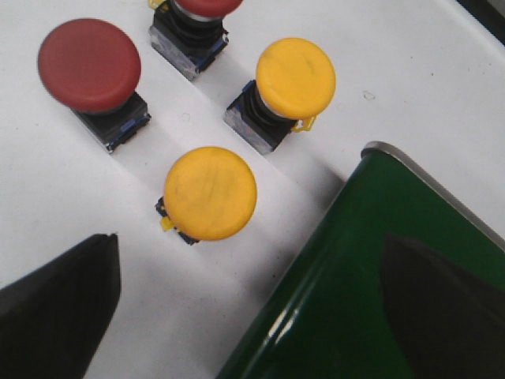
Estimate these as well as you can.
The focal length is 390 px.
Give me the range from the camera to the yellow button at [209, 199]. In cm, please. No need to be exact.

Depth: 16 cm.

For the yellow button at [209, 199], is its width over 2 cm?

yes

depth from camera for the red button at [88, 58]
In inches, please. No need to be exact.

That's 6 in.

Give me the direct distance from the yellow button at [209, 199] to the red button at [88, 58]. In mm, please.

Straight line: 73 mm.

